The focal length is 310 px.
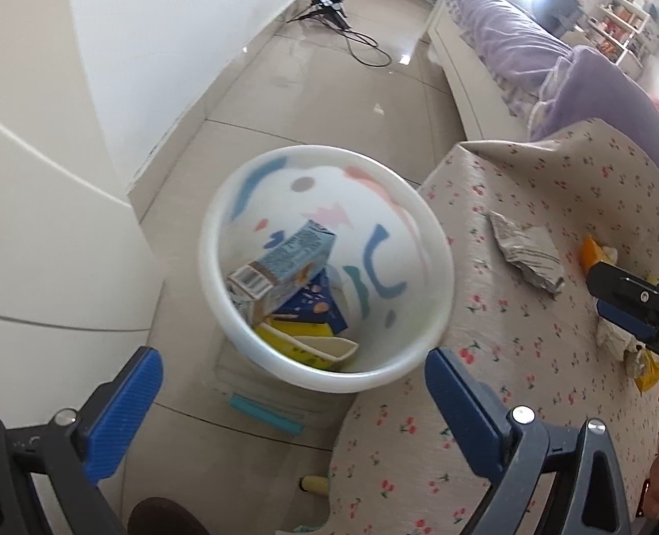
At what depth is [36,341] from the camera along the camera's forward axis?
0.142 m

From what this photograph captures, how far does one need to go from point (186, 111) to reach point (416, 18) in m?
1.886

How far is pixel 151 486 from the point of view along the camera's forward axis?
0.320m

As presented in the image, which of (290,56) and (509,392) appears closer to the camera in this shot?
(509,392)

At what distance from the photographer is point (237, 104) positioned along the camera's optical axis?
26.83 inches

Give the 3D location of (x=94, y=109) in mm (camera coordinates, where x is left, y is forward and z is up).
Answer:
(170, 160, 118)

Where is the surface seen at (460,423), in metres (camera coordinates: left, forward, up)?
(-0.040, 0.079, -0.046)

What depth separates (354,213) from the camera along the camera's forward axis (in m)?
0.302

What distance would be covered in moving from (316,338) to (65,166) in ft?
0.864

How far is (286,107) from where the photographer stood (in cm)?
72.3

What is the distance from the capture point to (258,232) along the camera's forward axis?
1.002 feet

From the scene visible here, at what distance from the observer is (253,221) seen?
0.280 m

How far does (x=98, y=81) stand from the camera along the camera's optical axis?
0.246 metres

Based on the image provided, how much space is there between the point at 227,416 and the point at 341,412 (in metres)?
0.183

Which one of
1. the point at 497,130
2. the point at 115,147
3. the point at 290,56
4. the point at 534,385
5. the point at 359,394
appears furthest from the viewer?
the point at 290,56

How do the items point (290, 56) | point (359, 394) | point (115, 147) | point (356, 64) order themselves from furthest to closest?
point (356, 64) > point (290, 56) > point (115, 147) > point (359, 394)

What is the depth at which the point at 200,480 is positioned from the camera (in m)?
0.349

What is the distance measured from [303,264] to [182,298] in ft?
0.912

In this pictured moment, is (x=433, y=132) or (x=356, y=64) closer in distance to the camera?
(x=433, y=132)

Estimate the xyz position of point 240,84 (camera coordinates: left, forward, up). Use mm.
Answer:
(229, 721, 497)

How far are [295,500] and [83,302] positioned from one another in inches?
15.69

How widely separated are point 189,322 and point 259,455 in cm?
23.1

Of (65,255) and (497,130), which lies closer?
(65,255)
